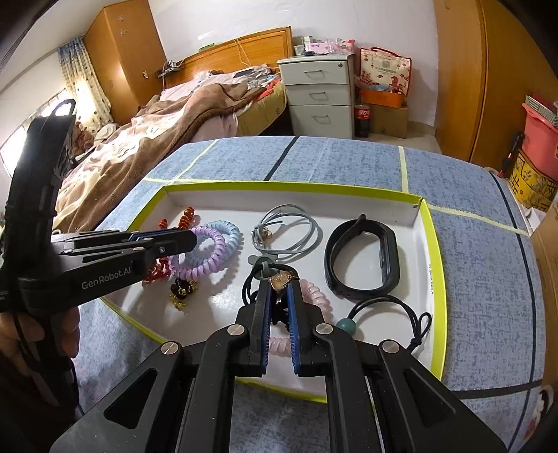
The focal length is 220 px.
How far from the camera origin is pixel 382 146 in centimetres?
25.0

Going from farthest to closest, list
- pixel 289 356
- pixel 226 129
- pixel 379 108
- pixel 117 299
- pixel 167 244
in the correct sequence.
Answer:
1. pixel 379 108
2. pixel 226 129
3. pixel 117 299
4. pixel 167 244
5. pixel 289 356

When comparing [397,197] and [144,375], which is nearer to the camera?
[144,375]

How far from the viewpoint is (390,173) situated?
21.3 centimetres

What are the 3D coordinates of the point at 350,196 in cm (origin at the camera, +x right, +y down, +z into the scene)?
(6.0, -3.1, 16.9)

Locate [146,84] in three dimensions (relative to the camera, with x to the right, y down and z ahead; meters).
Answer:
(-1.335, -1.521, 1.478)

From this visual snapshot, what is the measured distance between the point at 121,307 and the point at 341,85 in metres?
1.271

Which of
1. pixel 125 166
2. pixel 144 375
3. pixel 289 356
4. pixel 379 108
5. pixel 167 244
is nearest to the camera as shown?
pixel 144 375

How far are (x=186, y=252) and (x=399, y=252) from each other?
6.84 inches

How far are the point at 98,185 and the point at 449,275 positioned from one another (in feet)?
2.763

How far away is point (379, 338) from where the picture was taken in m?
0.115

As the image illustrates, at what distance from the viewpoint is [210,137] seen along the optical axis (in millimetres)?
689

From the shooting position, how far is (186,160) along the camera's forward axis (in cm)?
33.7

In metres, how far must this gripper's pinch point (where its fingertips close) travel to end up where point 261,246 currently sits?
0.055

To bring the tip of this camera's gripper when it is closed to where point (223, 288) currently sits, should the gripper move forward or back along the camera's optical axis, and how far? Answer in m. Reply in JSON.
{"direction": "forward", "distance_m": 0.032}

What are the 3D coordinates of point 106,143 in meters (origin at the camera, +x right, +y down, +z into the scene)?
(-1.396, -0.746, 1.223)

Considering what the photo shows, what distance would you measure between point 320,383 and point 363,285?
0.241ft

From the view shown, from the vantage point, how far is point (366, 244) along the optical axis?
6.39 inches

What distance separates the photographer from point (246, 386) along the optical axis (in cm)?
11.1

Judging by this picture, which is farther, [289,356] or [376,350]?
[289,356]

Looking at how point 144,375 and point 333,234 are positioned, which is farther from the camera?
point 333,234

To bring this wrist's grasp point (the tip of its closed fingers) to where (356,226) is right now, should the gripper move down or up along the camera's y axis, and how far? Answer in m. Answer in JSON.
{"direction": "up", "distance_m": 0.042}

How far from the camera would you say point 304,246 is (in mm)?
173

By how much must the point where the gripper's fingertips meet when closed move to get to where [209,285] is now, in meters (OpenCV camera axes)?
(-0.057, 0.005, 0.036)

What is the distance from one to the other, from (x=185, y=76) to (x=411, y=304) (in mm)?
2374

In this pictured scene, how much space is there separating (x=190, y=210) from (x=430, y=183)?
0.269 meters

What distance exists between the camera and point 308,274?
15.6 cm
